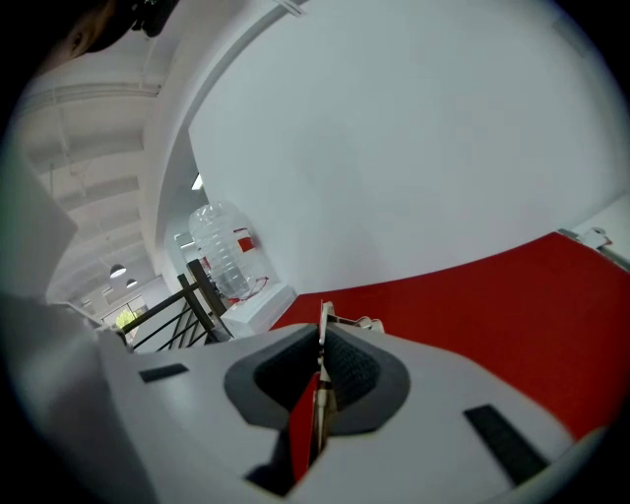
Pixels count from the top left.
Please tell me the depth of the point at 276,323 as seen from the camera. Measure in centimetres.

Approx. 57.6 cm.

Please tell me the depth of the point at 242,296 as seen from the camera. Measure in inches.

Approx. 24.2 in.

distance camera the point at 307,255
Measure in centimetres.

Approx. 63.8 cm.

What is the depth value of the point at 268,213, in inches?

Approx. 25.7 in.

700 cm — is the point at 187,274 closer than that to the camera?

Yep.

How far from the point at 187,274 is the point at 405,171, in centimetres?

Approx. 516.8 cm.

